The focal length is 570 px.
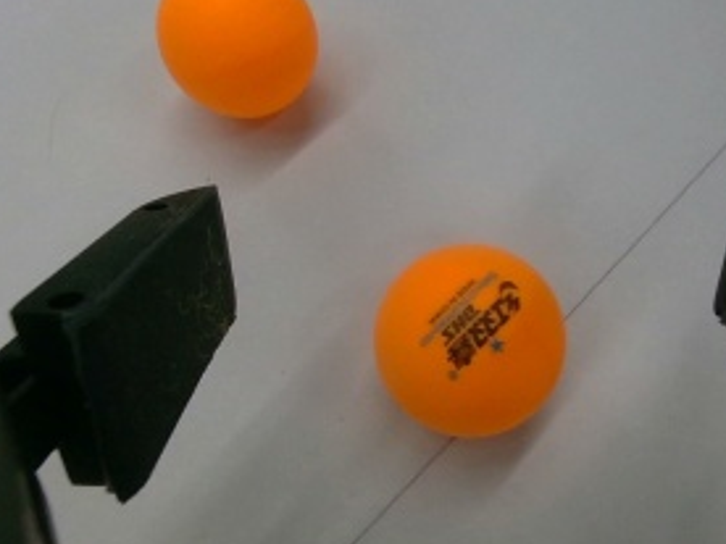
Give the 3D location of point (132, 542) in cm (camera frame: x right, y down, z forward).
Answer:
(-4.9, 5.8, 12.9)

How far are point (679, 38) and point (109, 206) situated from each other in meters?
0.18

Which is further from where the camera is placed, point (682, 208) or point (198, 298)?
point (682, 208)

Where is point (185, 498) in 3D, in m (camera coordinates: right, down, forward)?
(-0.039, 0.050, 0.132)

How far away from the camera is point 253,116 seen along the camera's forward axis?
157mm

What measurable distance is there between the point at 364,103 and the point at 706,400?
0.400 feet

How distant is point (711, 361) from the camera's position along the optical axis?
13.2cm

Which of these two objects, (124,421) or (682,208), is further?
(682,208)

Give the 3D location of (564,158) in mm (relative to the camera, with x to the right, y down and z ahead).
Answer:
(57, -32, 156)

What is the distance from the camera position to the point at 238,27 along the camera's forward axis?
0.456ft

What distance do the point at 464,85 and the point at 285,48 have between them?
2.17 inches

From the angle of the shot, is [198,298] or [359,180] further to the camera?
[359,180]

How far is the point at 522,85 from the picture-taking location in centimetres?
16.7

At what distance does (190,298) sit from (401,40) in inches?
4.79

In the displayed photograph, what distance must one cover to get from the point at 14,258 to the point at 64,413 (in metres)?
0.10

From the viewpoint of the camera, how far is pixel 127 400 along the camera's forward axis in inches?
2.90

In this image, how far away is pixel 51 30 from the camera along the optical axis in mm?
186

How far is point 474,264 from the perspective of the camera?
0.11 meters

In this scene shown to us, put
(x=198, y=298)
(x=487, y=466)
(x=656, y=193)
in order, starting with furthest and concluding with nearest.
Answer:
(x=656, y=193) → (x=487, y=466) → (x=198, y=298)

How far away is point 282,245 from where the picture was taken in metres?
0.15

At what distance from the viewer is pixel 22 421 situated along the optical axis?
2.59 inches

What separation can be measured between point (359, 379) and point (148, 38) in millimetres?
125

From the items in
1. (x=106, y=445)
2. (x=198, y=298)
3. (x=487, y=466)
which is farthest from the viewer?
(x=487, y=466)
